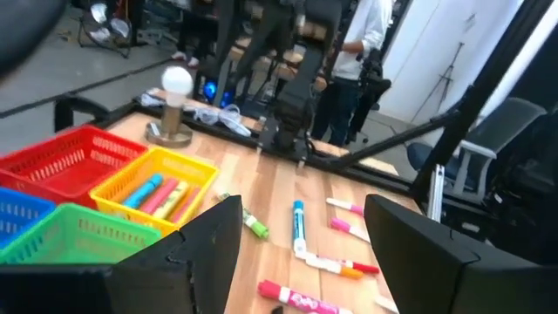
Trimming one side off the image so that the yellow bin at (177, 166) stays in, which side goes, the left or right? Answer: Right.
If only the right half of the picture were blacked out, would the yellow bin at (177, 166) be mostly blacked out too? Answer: No.
